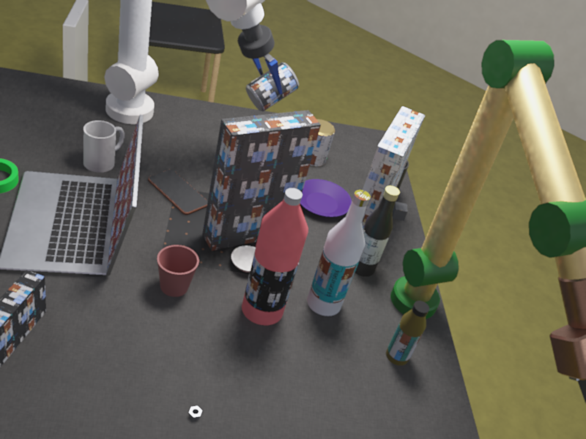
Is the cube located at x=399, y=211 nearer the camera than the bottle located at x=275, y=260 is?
no

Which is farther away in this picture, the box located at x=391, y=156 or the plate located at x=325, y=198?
the plate

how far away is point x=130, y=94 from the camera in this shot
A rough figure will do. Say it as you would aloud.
one hundred seventy-one centimetres

